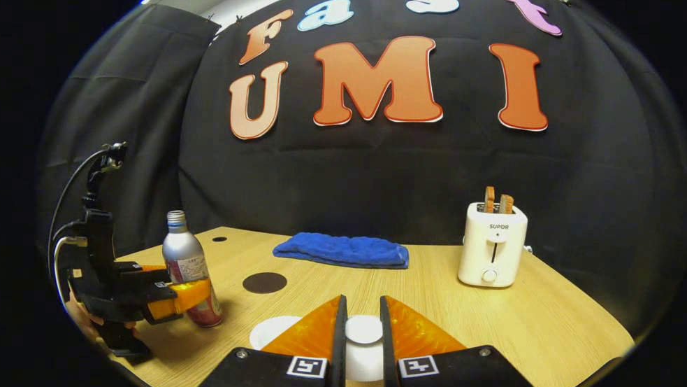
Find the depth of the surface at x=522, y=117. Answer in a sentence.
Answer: Relative to the camera, the surface at x=522, y=117 sits at a depth of 39.4 centimetres.
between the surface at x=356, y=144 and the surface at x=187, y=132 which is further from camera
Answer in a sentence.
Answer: Ranking the surface at x=356, y=144 and the surface at x=187, y=132 by depth, the farther comes out as the surface at x=187, y=132.
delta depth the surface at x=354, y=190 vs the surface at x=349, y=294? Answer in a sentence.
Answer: The depth offset of the surface at x=354, y=190 relative to the surface at x=349, y=294 is 26.2 centimetres.
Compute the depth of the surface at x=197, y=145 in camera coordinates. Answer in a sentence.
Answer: The surface at x=197, y=145 lies at roughly 86.7 centimetres from the camera.
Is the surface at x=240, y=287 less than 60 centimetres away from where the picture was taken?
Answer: Yes
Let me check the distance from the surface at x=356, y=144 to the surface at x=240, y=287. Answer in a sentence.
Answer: The Euclidean distance from the surface at x=356, y=144 to the surface at x=240, y=287 measures 50.2 centimetres.
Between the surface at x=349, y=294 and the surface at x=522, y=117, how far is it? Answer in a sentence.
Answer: From the surface at x=522, y=117 to the surface at x=349, y=294 it is 61.4 centimetres.
